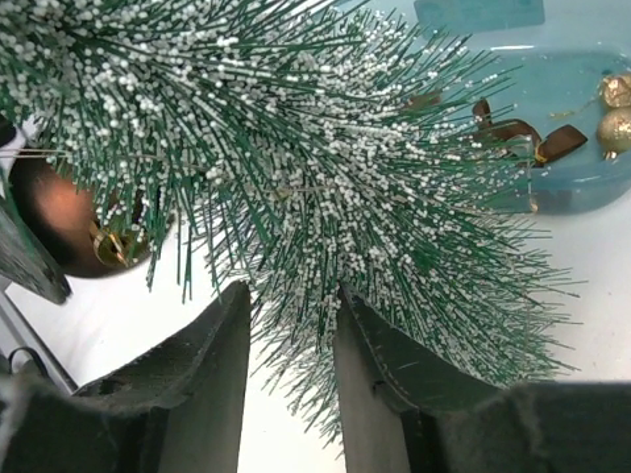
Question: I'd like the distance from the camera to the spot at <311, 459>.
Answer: It's roughly 402 millimetres from the lens.

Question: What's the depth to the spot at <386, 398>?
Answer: The depth is 70 millimetres.

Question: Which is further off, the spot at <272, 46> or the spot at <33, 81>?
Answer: The spot at <272, 46>, it's more distant.

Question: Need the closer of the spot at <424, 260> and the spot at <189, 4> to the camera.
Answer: The spot at <189, 4>, I think.

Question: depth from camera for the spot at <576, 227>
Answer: It's roughly 418 millimetres from the lens.

